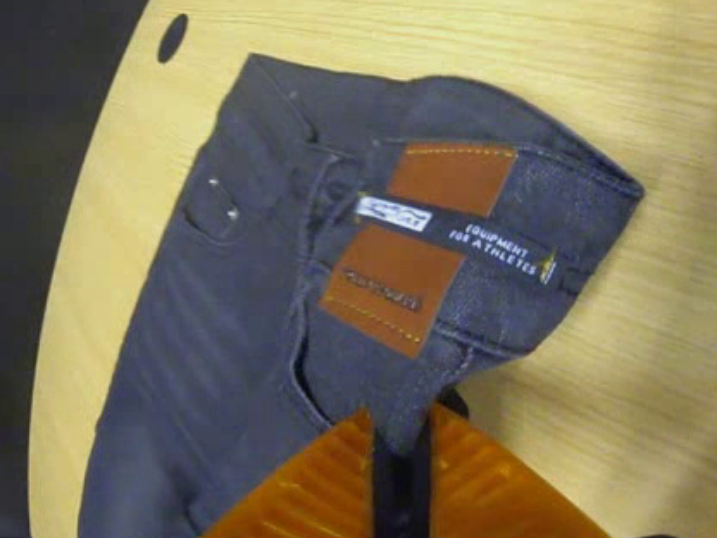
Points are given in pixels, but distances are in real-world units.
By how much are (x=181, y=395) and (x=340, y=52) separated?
0.255m

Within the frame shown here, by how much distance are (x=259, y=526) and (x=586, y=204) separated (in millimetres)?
132

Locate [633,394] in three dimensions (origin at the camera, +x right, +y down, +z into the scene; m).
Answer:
(0.082, 0.047, 0.151)

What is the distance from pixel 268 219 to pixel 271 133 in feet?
0.191

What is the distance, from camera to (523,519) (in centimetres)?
9.1

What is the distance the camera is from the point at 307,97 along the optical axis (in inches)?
11.29

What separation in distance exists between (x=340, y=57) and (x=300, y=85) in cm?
3.2

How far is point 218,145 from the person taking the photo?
35.2 cm

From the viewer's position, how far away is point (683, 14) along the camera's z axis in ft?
0.476

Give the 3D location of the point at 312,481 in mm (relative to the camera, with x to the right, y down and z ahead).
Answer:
(-10, 53, 111)

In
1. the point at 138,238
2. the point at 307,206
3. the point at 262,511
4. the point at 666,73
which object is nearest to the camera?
the point at 262,511

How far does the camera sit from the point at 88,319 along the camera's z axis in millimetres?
497

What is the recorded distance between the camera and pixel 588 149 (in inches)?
6.27

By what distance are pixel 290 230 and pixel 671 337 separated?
189mm

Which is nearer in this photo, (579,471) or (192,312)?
(579,471)

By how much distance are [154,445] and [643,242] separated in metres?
0.340

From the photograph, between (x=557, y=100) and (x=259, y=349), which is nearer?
(x=557, y=100)

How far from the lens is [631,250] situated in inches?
6.17

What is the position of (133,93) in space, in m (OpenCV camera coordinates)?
(-0.233, -0.193, 0.504)

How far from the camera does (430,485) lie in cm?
10.8

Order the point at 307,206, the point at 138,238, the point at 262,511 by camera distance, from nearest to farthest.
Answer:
the point at 262,511
the point at 307,206
the point at 138,238

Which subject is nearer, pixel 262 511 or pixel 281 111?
pixel 262 511

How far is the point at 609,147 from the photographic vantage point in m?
0.166
